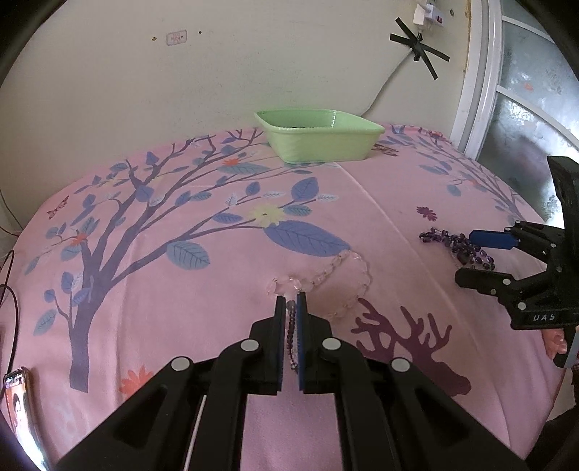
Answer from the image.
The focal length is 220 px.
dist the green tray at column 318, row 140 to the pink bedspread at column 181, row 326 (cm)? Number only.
25
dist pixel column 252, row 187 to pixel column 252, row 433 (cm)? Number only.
23
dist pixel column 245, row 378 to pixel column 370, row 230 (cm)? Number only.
17
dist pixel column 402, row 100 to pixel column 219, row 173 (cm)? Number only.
47
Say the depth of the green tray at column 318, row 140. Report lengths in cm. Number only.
25
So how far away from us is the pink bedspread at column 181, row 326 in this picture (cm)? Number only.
12
